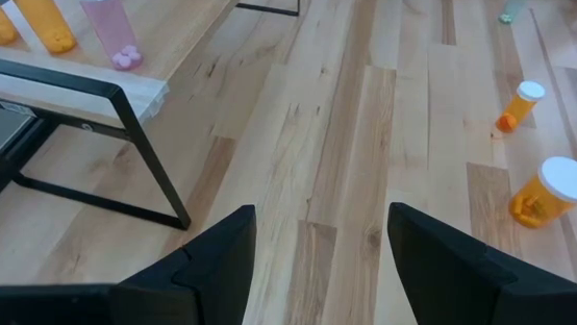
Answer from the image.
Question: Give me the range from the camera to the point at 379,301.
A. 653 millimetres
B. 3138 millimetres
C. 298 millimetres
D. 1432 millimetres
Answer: C.

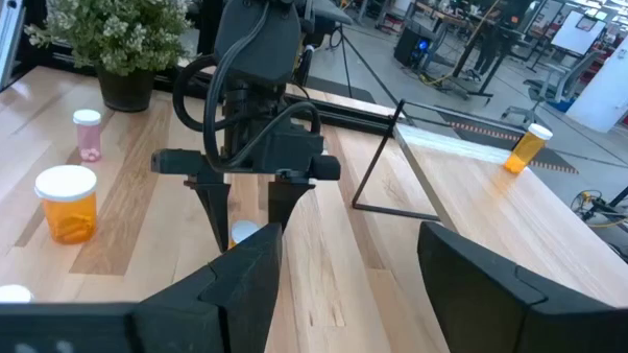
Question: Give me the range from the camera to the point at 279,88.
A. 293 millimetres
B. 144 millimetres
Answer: A.

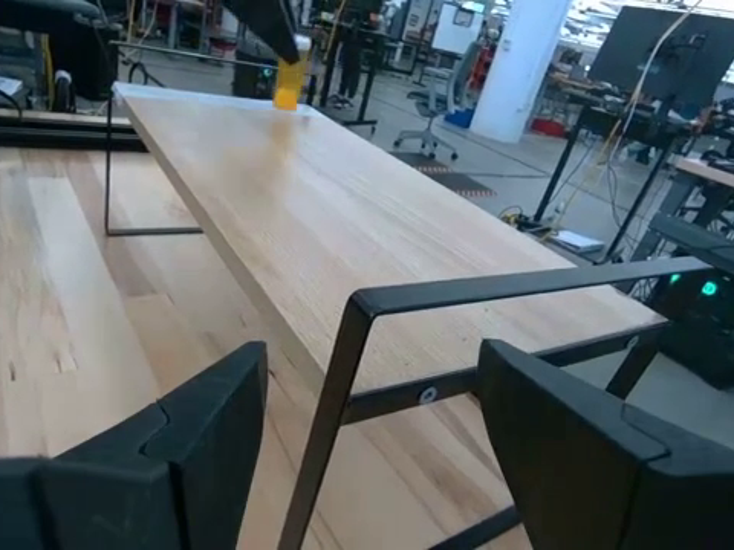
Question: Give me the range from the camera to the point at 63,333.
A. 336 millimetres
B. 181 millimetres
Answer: A.

